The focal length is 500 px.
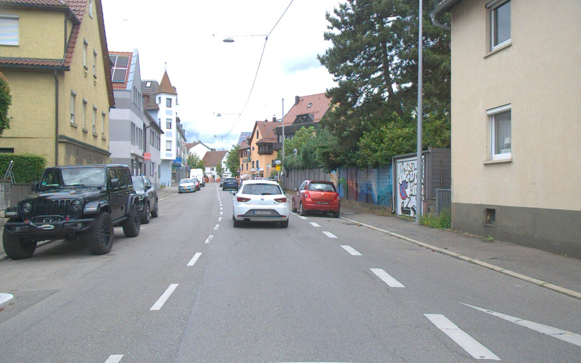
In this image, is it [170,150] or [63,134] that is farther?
[170,150]

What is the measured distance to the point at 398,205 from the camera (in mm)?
20728

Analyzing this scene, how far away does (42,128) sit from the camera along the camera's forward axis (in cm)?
2170

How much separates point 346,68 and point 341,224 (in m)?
7.93

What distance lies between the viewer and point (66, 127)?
22.0 m

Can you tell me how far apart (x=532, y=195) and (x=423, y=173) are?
264 inches

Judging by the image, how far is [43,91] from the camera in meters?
21.7

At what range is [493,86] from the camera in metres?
13.5

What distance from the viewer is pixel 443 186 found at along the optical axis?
1795 centimetres

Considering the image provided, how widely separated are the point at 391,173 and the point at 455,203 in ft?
19.5

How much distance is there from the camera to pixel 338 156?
998 inches

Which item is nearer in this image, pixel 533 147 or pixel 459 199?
pixel 533 147

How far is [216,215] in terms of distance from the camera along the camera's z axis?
20468 millimetres

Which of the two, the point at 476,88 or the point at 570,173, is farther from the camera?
the point at 476,88

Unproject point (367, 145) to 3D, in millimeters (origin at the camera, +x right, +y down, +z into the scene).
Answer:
(3475, -1532, 22210)

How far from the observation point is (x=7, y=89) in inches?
658

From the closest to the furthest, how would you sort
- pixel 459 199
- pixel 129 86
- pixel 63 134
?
pixel 459 199 → pixel 63 134 → pixel 129 86

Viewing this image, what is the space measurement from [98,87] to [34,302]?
79.0 feet

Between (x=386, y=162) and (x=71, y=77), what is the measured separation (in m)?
14.7

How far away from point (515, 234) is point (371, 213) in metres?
9.58

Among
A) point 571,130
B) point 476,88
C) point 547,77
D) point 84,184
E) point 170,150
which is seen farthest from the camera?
point 170,150

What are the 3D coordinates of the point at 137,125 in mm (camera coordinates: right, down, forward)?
(-13193, -4620, 42934)

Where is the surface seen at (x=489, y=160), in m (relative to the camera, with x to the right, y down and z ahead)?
(5.48, -0.54, 13.61)
